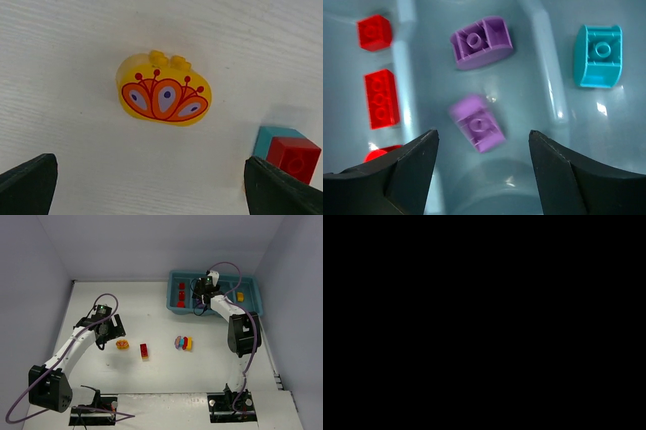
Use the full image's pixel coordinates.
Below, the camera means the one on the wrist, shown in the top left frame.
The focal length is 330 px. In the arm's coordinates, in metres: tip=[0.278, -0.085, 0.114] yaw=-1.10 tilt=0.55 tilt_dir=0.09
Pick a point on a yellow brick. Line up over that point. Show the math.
Yellow brick: pixel (163, 91)
Going straight down, the gripper lands at: (129, 113)
Offset right in the picture ≈ 0.023 m
Offset up in the picture ≈ 0.014 m
Picture right, in the arm's axes = (cos(yaw), sin(yaw)) = (cos(-1.10), sin(-1.10)) = (0.454, -0.891)
Picture up, in the arm's axes = (-sin(yaw), cos(yaw)) = (0.891, 0.454)
Move = offset right * picture right + offset up * picture up = 0.023 * (0.454, -0.891) + 0.014 * (0.891, 0.454) = (0.023, -0.014) m
Target = tip + move = (0.278, -0.085) + (0.023, -0.014) = (0.301, -0.099) m
Length of the move = sqrt(0.023^2 + (-0.014)^2) = 0.027 m
Lined up already (within 0.02 m)? 0.027 >= 0.02, so no
